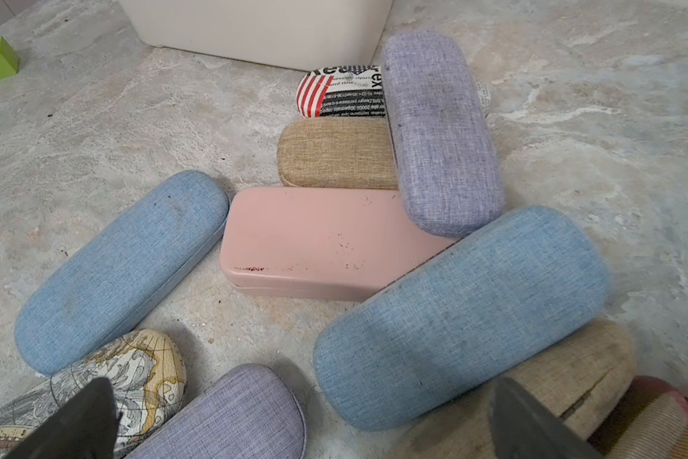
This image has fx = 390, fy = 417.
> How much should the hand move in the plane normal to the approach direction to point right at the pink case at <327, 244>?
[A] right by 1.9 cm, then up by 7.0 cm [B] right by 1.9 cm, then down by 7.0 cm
B
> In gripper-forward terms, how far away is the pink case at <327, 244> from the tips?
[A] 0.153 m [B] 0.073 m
A
